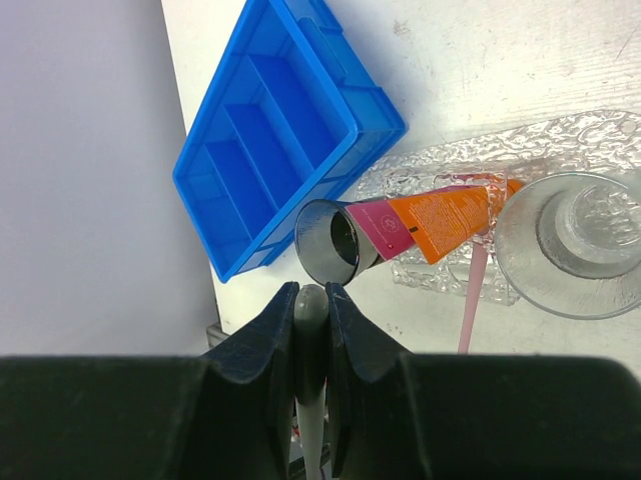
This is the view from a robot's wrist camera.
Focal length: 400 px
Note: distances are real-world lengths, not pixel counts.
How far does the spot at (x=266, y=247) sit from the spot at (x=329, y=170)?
7.2 inches
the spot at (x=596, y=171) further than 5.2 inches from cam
yes
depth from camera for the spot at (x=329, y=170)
14.8 inches
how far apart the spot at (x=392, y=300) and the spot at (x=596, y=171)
9.6 inches
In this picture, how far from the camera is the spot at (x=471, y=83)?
13.4 inches
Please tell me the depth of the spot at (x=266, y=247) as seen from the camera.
20.6 inches
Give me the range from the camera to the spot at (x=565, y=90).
11.5 inches
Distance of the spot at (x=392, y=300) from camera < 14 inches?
no
